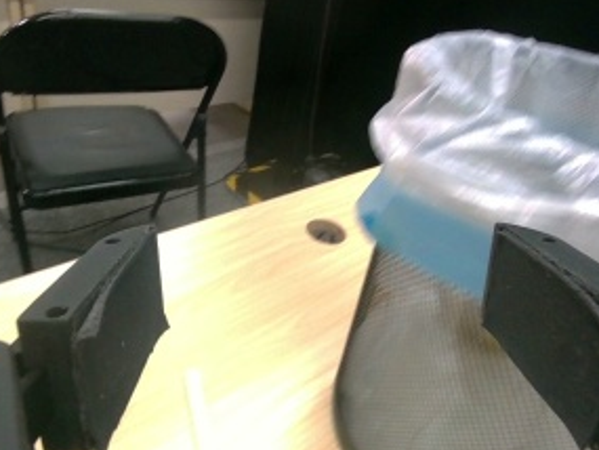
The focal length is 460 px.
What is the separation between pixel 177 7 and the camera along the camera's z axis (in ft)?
5.154

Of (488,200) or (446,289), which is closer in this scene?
(488,200)

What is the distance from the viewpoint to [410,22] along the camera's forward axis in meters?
1.495

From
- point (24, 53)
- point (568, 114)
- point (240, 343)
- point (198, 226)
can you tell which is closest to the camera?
point (568, 114)

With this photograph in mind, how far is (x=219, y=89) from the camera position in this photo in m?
1.939

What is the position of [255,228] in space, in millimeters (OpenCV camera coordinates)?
(-53, 4, 541)

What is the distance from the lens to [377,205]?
185mm

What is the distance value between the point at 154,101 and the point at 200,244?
1.432 metres

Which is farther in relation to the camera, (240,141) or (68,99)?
(240,141)

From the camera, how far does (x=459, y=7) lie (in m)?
1.377

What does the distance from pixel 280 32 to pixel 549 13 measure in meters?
0.785

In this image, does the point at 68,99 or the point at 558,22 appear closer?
the point at 558,22

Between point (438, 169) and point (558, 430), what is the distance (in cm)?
15.1

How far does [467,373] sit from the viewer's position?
23.2 centimetres

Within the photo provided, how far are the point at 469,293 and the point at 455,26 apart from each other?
4.732ft

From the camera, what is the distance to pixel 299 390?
1.221 ft

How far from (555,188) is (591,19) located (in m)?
1.293

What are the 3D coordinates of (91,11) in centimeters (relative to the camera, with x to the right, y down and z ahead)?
(-34.6, -35.4, 73.6)

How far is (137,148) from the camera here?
1110 millimetres

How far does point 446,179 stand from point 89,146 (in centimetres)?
107.4

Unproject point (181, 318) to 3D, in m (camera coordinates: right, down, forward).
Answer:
(-0.106, 0.084, 0.406)

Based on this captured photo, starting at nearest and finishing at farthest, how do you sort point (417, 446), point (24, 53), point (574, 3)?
point (417, 446)
point (24, 53)
point (574, 3)

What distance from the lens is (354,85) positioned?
171.1 centimetres
